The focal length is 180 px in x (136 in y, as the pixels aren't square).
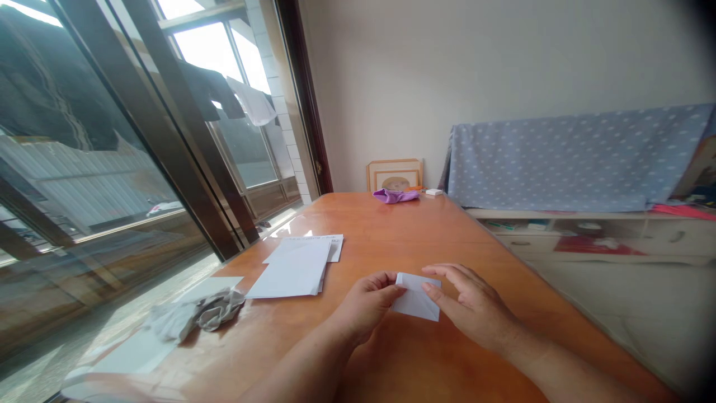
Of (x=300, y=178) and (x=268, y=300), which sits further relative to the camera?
(x=300, y=178)

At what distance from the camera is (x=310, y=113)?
1222 millimetres

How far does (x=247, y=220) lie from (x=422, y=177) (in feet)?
4.584

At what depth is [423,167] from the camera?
155.5 cm

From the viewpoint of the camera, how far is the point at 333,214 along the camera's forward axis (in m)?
0.893

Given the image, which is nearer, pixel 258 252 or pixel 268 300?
pixel 268 300

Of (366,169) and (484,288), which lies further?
(366,169)

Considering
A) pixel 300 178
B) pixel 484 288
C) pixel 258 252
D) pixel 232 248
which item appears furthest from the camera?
pixel 300 178

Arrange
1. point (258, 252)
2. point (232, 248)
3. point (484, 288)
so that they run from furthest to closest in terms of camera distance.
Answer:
point (232, 248) > point (258, 252) > point (484, 288)

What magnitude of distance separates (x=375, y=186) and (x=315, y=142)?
0.688 metres

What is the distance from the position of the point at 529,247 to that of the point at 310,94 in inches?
81.98

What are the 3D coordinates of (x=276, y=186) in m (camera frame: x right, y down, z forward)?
(-1.523, -0.487, 3.257)

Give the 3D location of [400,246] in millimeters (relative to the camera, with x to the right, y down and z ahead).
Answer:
(124, 160, 544)

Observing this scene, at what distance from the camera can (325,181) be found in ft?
4.818

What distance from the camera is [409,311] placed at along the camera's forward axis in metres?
0.284

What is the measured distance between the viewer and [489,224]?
4.721 feet

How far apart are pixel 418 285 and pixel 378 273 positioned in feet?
0.228

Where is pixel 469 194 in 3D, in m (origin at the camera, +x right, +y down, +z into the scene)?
(0.834, -0.124, 1.362)

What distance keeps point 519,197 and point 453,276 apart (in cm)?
152.1

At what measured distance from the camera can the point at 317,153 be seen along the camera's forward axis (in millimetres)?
1348

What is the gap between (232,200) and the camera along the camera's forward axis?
66.4cm

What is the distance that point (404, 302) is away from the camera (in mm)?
289

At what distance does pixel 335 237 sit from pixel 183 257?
2.387 metres
